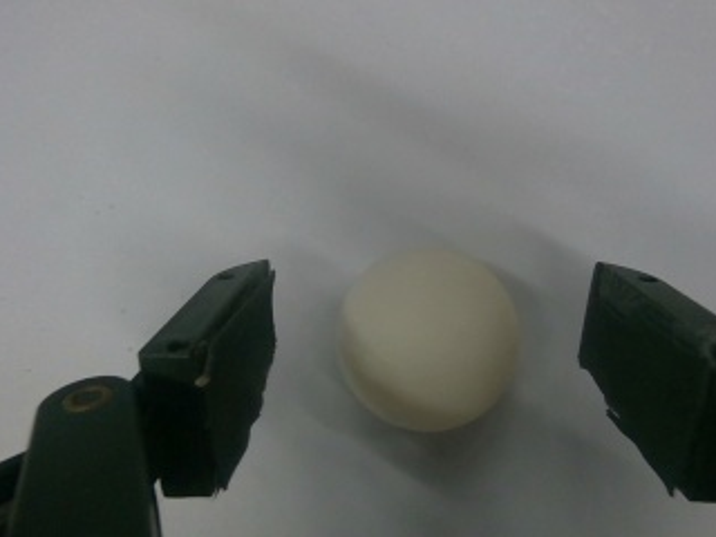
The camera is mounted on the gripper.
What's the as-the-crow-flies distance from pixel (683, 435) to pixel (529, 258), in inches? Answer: approx. 2.8 in
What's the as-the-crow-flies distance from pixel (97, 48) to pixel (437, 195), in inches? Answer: approx. 4.5 in
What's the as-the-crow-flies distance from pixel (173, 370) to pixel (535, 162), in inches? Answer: approx. 4.6 in
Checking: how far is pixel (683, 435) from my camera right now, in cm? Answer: approx. 6.9 cm
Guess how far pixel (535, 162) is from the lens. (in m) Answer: approx. 0.142 m
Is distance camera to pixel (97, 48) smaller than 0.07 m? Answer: no
